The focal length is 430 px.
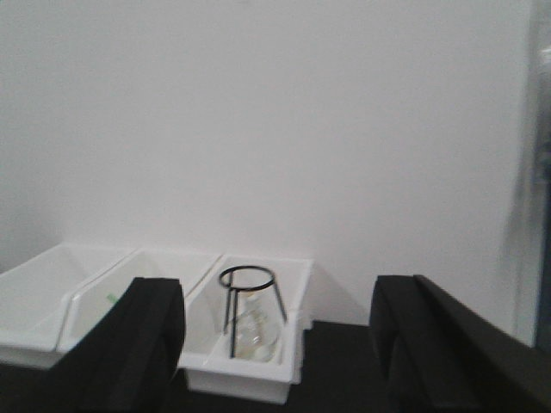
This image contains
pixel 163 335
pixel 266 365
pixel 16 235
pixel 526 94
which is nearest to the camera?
pixel 163 335

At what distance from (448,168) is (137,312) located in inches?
24.16

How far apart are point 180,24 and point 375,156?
1.196 ft

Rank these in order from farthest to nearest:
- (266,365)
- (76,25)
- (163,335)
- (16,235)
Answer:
(16,235)
(76,25)
(266,365)
(163,335)

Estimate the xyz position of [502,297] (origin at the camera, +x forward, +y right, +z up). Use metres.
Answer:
(0.657, 0.352, -0.157)

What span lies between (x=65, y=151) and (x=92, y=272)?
22.8 cm

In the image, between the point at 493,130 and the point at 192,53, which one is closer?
the point at 493,130

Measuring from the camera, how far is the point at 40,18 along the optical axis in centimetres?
71.0

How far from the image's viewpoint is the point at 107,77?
71.1 centimetres

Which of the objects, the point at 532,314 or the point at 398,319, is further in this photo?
the point at 532,314

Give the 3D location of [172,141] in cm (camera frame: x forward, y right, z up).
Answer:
(71.5, -16.9, 9.0)

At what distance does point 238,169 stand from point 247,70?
6.22 inches

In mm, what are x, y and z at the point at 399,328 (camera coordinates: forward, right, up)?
(93, 27, -29)

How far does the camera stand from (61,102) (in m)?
0.741

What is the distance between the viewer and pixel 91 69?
2.339 feet

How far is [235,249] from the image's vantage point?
73.9 centimetres

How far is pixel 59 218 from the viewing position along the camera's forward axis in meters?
0.804

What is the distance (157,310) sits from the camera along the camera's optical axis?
95 millimetres

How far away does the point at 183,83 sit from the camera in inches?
26.99

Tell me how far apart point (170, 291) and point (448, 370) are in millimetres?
63

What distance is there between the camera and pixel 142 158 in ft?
2.411

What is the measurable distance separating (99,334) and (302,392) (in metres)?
0.525

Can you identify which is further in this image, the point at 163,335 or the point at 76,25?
the point at 76,25
